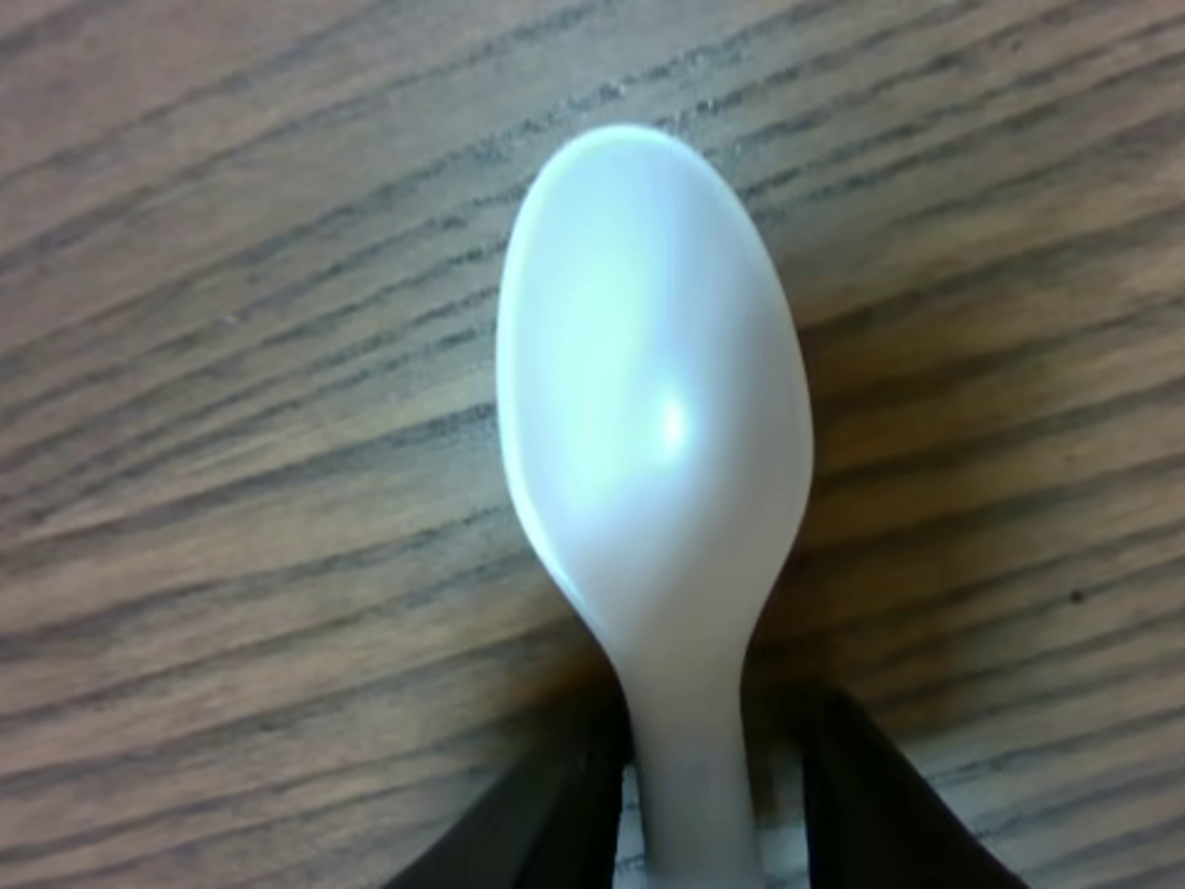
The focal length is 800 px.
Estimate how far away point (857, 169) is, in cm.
8.9
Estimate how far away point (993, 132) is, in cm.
8.8
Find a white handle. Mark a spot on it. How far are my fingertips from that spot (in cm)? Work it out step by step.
Where the fingertips would meet: pixel (697, 735), depth ≈ 9.5 cm
White handle: pixel (697, 813), depth ≈ 8.9 cm
Forward = object depth − fingertip depth = 8.9 − 9.5 = -0.6 cm
Right of the fingertips ≈ 0.0 cm
Down from the fingertips ≈ 0.7 cm
Straight-line distance = √(forward² + right² + down²) = √((-0.6)² + 0.0² + 0.7²) = 0.9 cm
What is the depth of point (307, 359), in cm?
9.2
